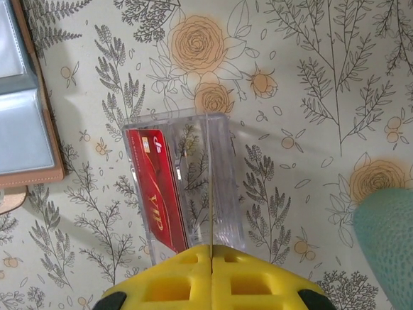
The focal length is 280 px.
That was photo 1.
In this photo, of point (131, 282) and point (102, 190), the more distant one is point (102, 190).
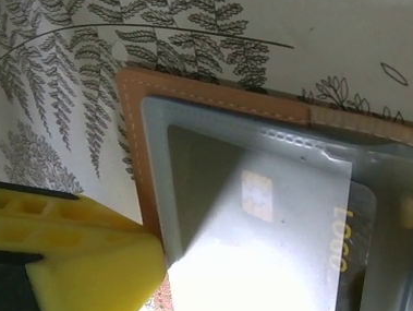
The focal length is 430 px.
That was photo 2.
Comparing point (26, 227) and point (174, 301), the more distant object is point (174, 301).
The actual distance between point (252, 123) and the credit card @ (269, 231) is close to 3 centimetres.
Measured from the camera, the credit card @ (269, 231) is 10 centimetres away.
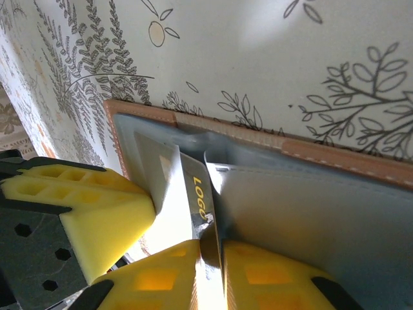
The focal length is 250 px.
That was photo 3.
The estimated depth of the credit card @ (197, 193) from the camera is 9 centimetres.
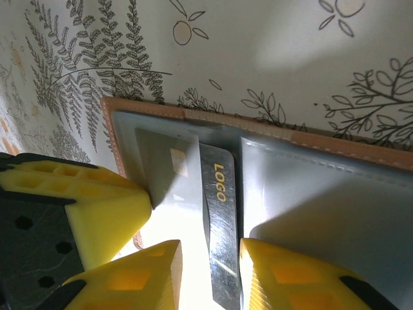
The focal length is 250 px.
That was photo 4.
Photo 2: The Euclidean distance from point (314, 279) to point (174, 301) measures 7 centimetres.
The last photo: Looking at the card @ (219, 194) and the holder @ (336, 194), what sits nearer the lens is the holder.
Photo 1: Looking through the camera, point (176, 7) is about 19 centimetres away.
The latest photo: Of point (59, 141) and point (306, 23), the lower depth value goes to point (306, 23).
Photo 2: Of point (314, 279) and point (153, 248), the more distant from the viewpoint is point (153, 248).
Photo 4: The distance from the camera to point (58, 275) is 10 centimetres.
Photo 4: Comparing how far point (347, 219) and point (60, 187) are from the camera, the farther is point (60, 187).
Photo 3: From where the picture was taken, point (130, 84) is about 11 centimetres away.
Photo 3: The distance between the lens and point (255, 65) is 6 centimetres.
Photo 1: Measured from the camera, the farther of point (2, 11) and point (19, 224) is point (19, 224).
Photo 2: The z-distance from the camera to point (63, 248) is 11 centimetres.
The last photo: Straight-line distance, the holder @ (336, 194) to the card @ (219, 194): 4 centimetres.
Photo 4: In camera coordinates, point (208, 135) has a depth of 9 centimetres.
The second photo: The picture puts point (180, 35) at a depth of 10 centimetres.
